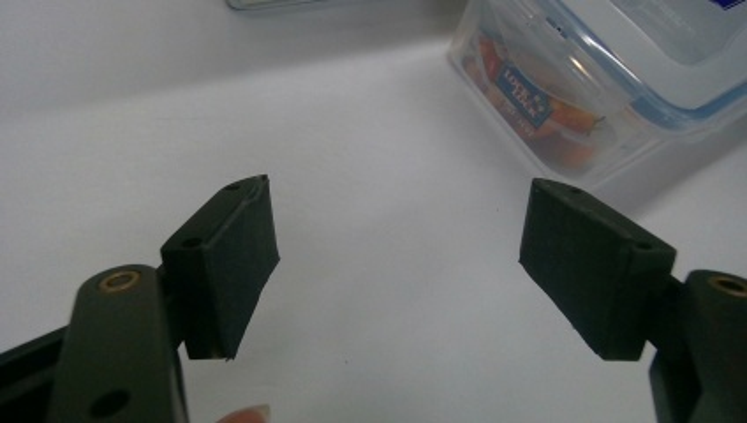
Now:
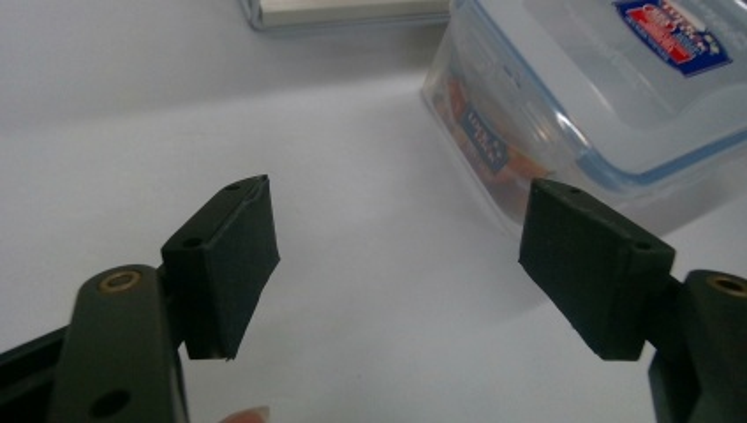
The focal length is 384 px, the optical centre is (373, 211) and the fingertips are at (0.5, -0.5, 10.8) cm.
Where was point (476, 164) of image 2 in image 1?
[515, 122]
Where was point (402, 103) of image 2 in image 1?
[427, 68]
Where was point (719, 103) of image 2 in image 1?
out of view
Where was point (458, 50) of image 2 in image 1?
[492, 6]
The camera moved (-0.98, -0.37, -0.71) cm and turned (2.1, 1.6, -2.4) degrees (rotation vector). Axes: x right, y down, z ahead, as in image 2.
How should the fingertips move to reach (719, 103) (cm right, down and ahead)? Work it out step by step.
Match in image 1: out of view, so can't triangulate
Depth ≈ 16.9 cm
Right of the camera ≈ 15.4 cm
Down from the camera ≈ -4.8 cm
Offset = (right, down, depth) - fingertips = (15.4, -4.8, 16.9) - (0.5, -0.5, 10.8) = (14.9, -4.3, 6.1) cm
If I closed now, would that point be between the fingertips? no
